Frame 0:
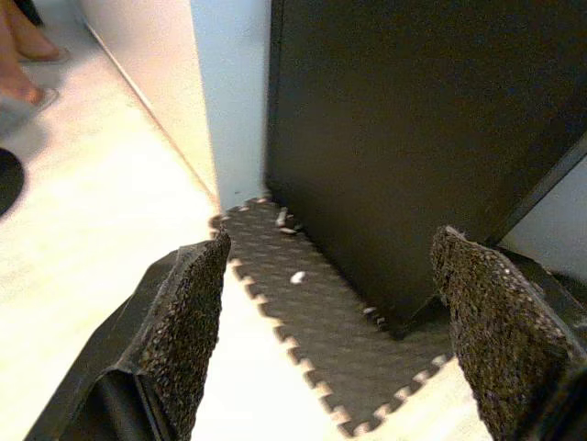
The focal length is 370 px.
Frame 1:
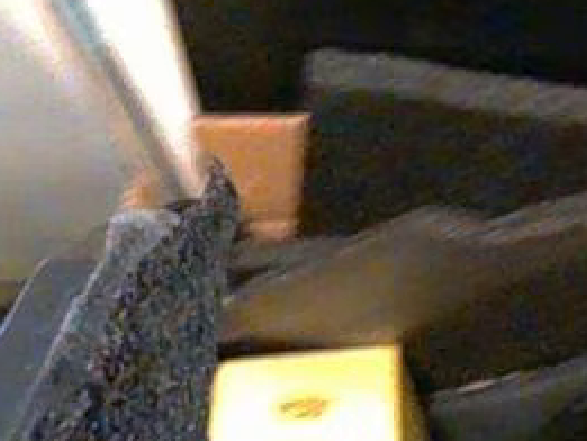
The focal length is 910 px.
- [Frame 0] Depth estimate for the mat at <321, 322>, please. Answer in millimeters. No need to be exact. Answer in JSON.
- {"answer_mm": 781}
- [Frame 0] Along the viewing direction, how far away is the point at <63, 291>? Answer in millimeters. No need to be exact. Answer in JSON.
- {"answer_mm": 810}
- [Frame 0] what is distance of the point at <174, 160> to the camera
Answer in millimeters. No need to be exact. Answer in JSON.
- {"answer_mm": 1046}
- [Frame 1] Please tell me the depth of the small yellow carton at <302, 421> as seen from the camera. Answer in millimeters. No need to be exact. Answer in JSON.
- {"answer_mm": 454}
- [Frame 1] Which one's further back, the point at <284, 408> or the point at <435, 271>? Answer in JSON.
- {"answer": "point at <284, 408>"}
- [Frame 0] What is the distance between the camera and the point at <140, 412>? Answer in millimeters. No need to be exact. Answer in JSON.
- {"answer_mm": 63}
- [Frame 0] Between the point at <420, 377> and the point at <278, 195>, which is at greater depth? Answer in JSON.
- {"answer": "point at <278, 195>"}
